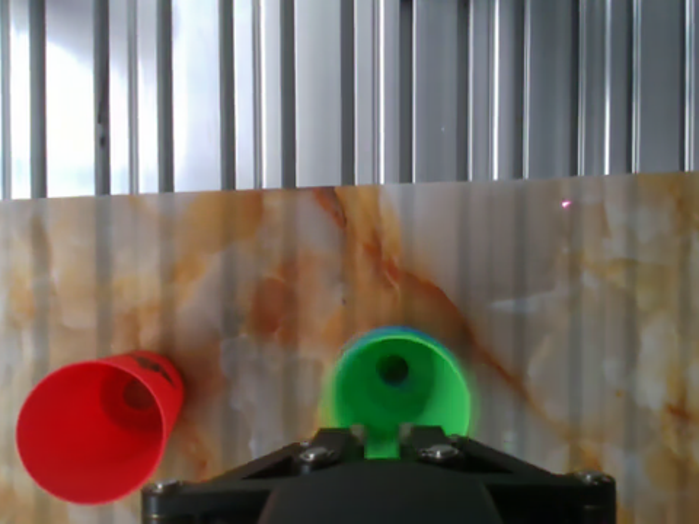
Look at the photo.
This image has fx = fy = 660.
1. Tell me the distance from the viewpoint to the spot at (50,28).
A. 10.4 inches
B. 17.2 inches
B
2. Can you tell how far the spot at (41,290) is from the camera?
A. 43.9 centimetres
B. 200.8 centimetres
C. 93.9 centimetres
A
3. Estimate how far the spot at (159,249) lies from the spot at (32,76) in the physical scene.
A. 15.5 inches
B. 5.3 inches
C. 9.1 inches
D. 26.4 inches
B
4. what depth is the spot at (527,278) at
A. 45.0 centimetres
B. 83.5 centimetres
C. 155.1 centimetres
A
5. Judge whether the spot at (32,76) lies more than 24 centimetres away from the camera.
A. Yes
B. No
A
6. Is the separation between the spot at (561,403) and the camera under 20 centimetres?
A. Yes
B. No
B
